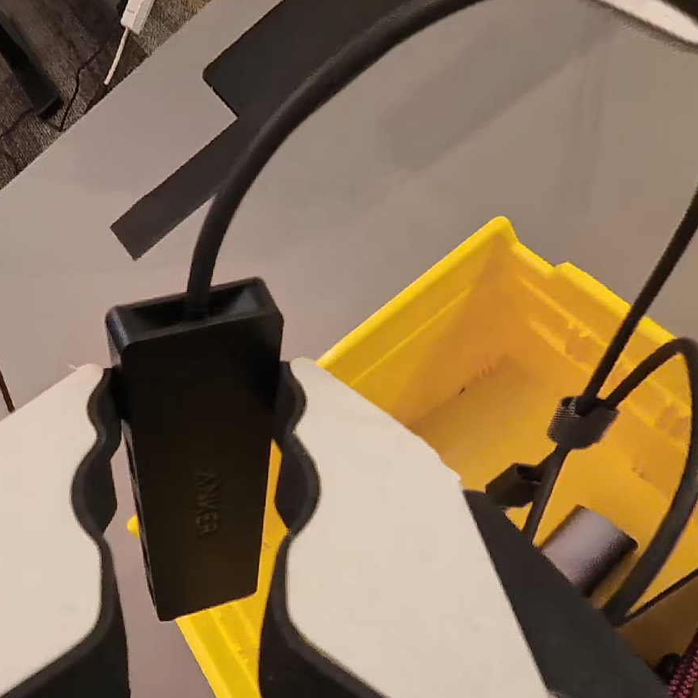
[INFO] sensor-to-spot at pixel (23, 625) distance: 6.2 cm
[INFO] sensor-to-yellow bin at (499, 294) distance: 33.0 cm
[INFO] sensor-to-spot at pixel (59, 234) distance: 51.8 cm
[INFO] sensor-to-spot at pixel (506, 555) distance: 8.6 cm
